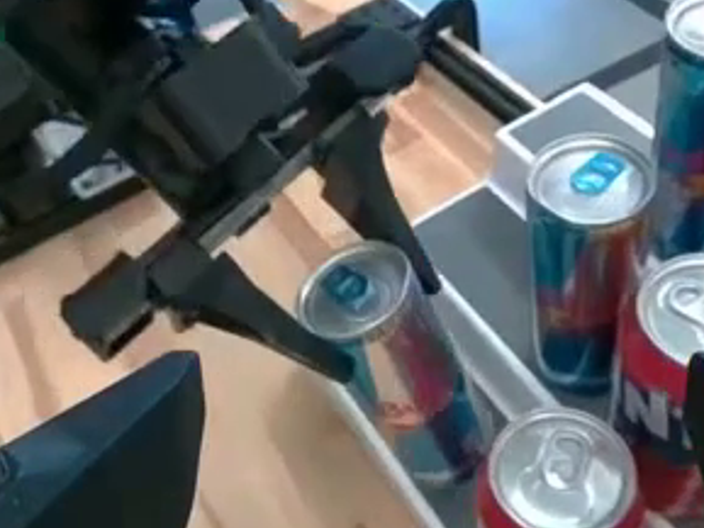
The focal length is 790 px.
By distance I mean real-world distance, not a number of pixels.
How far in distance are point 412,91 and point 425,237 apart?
0.834 feet

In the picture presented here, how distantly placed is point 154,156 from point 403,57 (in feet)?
0.365

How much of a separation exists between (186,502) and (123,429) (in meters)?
0.021

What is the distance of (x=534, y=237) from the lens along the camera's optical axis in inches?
13.35

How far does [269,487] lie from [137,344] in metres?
0.160

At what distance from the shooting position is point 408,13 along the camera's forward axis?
74.8 cm

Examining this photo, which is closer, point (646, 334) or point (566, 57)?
point (646, 334)

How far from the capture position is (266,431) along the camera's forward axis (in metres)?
0.516

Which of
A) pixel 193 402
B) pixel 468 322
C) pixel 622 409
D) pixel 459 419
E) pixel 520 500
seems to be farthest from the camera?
pixel 468 322

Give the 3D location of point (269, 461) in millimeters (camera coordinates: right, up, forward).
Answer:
(-51, -124, 503)

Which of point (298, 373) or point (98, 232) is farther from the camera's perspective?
point (98, 232)

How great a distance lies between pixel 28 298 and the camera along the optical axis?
63.2 centimetres

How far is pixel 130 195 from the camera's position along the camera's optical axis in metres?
0.685

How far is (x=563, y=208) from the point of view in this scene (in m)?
0.316

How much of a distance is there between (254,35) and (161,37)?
6.1cm

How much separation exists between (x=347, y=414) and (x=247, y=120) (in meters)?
0.260

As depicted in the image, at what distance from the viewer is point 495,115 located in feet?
2.181

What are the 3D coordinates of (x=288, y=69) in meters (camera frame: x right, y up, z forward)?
(-0.022, 0.068, 0.278)

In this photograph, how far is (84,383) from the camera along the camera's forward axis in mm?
568

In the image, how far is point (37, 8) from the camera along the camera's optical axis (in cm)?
29.7

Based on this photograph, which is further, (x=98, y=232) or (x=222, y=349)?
(x=98, y=232)

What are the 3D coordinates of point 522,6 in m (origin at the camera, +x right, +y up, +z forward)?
(0.474, 0.714, 2.175)

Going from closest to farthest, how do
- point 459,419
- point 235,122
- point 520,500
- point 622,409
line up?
point 235,122 → point 520,500 → point 622,409 → point 459,419
